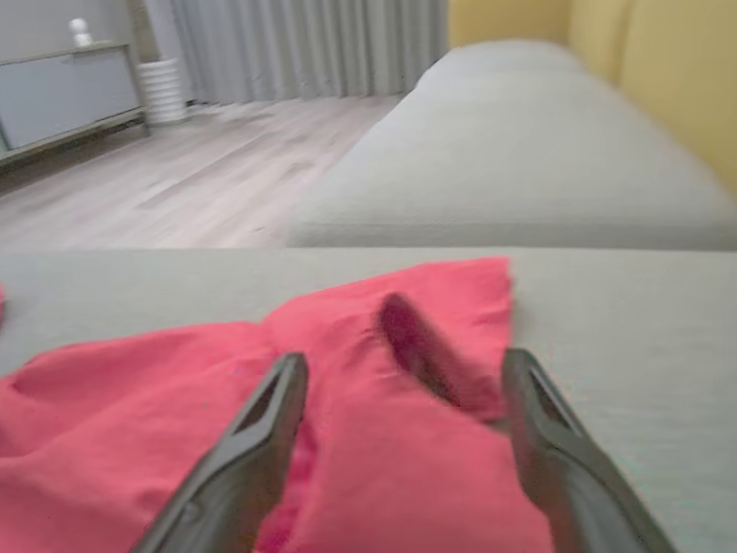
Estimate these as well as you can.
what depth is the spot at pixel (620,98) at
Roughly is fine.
101 centimetres
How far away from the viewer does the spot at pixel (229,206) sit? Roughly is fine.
174 centimetres
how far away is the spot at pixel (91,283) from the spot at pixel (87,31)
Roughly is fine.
324 centimetres
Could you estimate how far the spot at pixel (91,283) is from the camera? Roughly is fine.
40 centimetres
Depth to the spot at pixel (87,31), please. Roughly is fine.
298 centimetres
